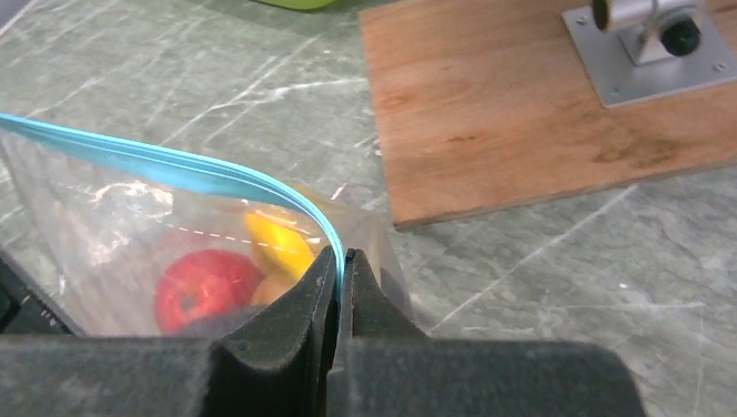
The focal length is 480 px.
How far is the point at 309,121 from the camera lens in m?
0.424

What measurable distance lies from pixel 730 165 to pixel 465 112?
188 millimetres

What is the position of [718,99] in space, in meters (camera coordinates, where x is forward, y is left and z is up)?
(0.346, -0.253, 0.079)

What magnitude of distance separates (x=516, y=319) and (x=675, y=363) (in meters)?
0.095

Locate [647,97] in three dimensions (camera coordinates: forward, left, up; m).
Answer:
(0.355, -0.207, 0.083)

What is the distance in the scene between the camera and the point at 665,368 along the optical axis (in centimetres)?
29.5

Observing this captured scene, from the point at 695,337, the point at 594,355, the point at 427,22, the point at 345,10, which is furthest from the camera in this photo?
the point at 345,10

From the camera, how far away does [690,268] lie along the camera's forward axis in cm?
31.6

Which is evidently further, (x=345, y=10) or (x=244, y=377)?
(x=345, y=10)

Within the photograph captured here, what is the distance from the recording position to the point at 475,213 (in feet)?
1.168

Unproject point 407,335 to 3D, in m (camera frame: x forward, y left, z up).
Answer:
(0.082, -0.007, -0.021)

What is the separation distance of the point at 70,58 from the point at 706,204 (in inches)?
24.45

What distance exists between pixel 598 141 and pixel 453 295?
155 millimetres

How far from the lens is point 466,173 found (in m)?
0.361

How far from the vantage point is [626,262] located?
1.067 feet

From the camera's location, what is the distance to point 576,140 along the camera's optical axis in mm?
354

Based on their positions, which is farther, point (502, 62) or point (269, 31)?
point (269, 31)

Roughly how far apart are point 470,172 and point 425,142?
43mm

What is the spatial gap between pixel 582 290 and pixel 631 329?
0.037 meters

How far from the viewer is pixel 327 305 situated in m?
0.097

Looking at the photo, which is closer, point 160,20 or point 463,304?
point 463,304

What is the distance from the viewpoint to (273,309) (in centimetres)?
9.3

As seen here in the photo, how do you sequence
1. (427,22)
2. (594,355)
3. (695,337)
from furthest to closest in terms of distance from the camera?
(427,22) > (695,337) > (594,355)
